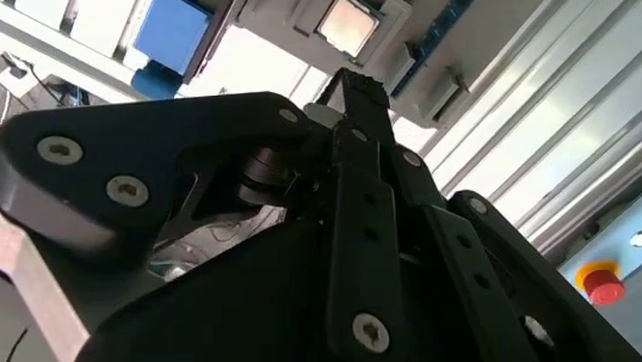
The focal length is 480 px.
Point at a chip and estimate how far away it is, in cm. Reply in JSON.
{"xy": [349, 24], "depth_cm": 31.2}
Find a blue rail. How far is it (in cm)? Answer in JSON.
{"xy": [172, 26], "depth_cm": 16.7}
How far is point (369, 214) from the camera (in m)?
0.089
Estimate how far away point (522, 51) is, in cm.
33.7
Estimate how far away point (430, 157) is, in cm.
38.8
